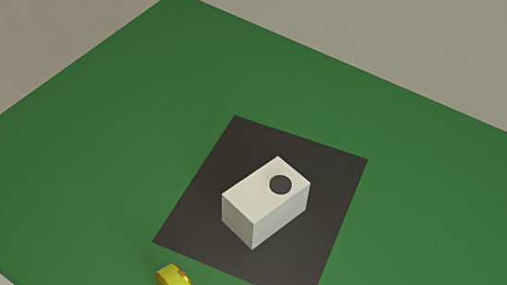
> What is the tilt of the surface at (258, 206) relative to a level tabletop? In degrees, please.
0
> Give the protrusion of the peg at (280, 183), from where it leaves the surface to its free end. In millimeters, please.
7
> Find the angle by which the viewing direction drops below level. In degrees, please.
47
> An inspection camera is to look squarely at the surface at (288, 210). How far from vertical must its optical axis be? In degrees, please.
90
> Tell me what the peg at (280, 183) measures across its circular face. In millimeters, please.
37
